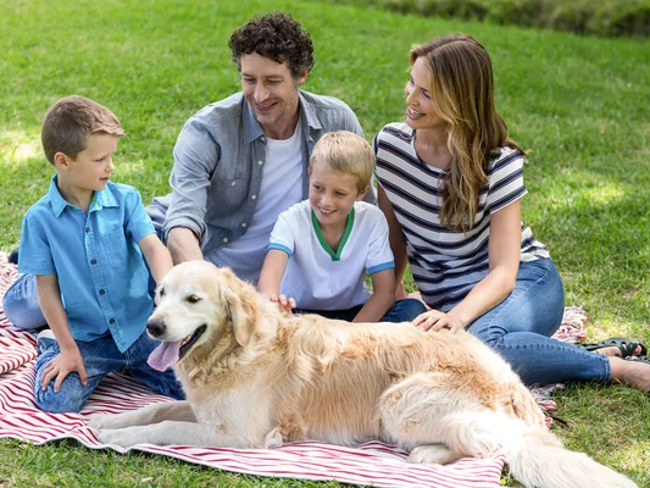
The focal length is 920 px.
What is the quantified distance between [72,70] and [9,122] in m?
1.83

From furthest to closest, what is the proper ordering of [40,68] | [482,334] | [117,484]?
[40,68]
[482,334]
[117,484]

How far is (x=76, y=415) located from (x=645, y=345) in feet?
10.5

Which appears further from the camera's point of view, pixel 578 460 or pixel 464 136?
pixel 464 136

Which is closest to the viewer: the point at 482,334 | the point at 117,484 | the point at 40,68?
the point at 117,484

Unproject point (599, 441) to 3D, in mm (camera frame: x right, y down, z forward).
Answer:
(1267, 909, 4241)

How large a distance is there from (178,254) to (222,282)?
0.93 m

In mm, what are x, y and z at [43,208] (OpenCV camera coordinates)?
(-1331, -170, 4309)

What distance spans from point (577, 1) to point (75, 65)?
8009 millimetres

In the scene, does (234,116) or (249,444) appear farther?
(234,116)

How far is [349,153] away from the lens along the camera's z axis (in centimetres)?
455

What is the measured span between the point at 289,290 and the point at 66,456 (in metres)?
1.55

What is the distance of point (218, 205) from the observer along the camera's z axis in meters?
5.21

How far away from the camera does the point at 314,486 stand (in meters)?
3.63

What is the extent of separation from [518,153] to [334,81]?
19.8ft

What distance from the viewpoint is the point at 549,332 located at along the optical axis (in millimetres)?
4932

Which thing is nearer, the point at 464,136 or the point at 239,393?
the point at 239,393

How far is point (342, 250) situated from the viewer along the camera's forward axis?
4.78 metres

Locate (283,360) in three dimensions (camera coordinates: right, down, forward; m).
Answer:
(-0.18, 0.51, 4.00)

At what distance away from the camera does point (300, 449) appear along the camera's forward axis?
12.9ft

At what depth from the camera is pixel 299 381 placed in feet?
13.1

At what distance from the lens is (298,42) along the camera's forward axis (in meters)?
4.83

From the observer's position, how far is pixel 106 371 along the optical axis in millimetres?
4539
